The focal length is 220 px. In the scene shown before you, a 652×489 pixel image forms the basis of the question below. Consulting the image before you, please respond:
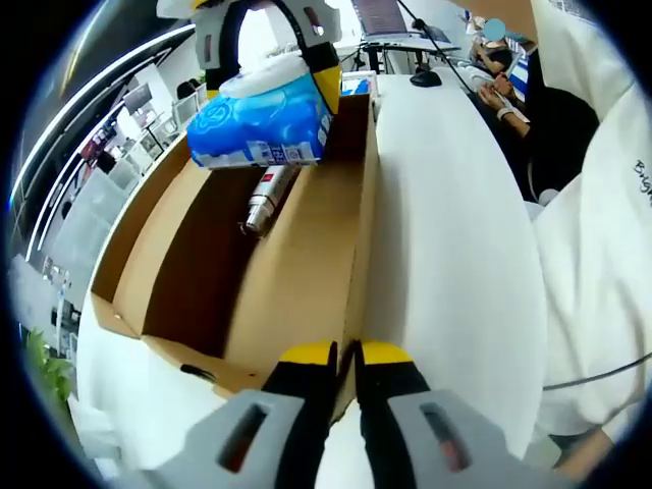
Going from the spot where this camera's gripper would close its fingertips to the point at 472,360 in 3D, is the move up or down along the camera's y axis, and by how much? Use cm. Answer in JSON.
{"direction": "down", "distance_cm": 4.4}

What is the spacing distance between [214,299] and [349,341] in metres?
0.16

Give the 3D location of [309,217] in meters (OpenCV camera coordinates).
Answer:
(-0.036, -0.034, 0.238)

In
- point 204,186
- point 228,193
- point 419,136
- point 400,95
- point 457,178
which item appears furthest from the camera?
point 400,95

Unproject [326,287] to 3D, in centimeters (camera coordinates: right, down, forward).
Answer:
(-1.3, 3.6, 19.2)

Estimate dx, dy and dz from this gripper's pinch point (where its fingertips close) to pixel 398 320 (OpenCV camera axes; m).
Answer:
(0.051, 0.011, 0.046)

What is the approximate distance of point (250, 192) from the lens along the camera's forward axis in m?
0.24

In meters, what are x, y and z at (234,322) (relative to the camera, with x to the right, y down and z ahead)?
(-0.108, 0.076, 0.190)

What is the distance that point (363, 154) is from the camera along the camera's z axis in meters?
0.28

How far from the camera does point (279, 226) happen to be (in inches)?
9.43

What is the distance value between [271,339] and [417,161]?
274 mm

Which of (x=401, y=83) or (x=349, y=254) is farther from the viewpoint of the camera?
(x=401, y=83)

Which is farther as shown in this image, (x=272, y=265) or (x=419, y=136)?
(x=419, y=136)

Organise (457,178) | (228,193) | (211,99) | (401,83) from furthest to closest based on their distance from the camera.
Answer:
(401,83), (457,178), (228,193), (211,99)

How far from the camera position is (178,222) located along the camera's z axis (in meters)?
0.15

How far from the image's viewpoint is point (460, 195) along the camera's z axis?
0.22 metres

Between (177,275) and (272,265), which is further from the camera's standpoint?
(272,265)

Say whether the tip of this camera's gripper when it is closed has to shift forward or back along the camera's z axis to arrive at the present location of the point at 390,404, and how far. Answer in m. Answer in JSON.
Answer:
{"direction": "back", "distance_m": 0.069}

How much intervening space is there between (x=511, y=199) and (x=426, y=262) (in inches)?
6.13

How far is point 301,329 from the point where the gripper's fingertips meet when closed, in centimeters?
6.5

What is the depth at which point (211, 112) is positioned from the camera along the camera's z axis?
102mm

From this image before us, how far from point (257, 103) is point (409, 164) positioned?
8.48 inches

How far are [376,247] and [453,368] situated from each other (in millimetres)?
135

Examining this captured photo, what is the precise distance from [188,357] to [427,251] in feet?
0.73

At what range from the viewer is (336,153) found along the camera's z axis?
28.3cm

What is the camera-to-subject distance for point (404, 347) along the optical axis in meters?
0.16

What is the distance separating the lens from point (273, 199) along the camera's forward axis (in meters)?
0.24
